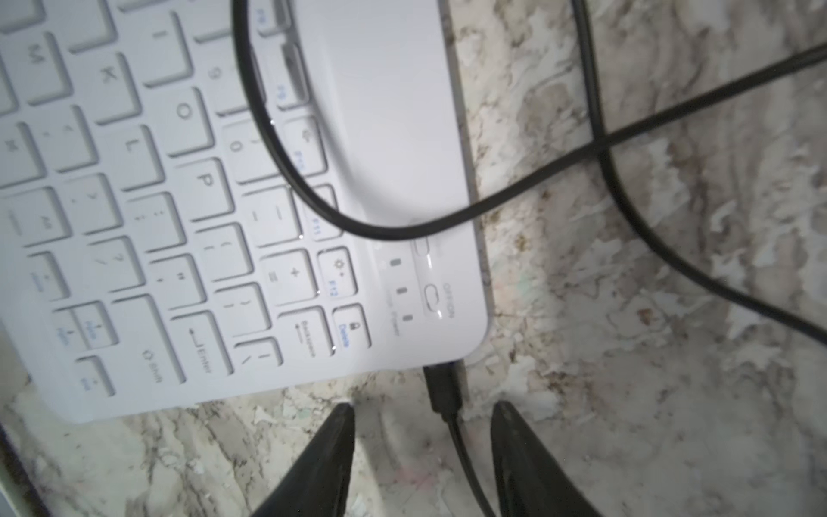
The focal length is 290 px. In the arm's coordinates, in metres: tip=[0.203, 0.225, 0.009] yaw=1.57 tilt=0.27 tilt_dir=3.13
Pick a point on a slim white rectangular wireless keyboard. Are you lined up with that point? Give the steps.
Slim white rectangular wireless keyboard: pixel (182, 288)
Going straight down, the gripper lands at: (417, 412)
Gap right in the image: about -0.073 m
Gap up in the image: about 0.042 m
Image right, in the arm's axes = (cos(yaw), sin(yaw)) = (cos(1.57), sin(1.57)) = (0.001, 1.000)
Image up, in the arm's axes = (-sin(yaw), cos(yaw)) = (-1.000, 0.001)
Move = gap right * image right + gap up * image up = -0.073 * (0.001, 1.000) + 0.042 * (-1.000, 0.001) = (-0.042, -0.073) m
New position = tip + move = (0.203, 0.225) + (-0.042, -0.073) = (0.161, 0.152) m
Distance to move = sqrt((-0.042)^2 + (-0.073)^2) = 0.084 m
Lined up (within 0.02 m)? 0.084 >= 0.02, so no
